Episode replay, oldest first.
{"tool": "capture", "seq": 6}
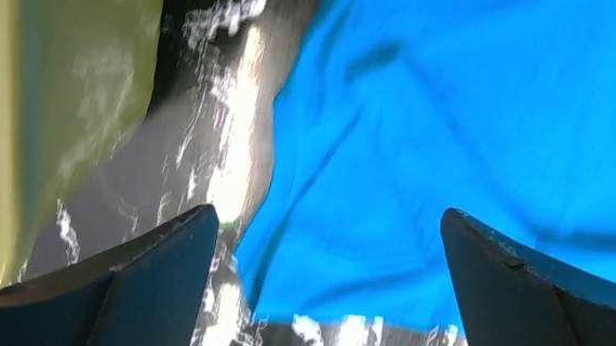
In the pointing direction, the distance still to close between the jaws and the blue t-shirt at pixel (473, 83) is 13 cm.
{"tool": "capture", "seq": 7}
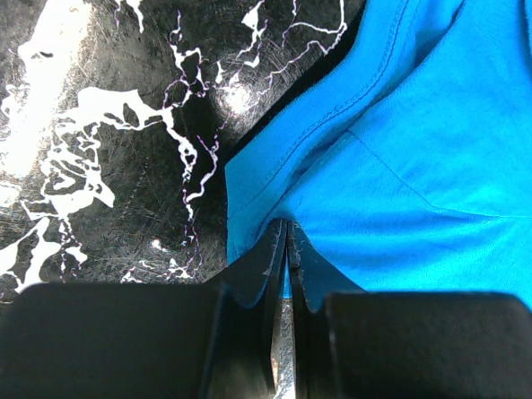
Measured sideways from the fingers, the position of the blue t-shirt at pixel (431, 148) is 6 cm right.
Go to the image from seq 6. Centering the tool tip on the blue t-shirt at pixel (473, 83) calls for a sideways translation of 9 cm right.
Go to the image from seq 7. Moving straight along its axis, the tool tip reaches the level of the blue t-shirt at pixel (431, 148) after 3 cm.
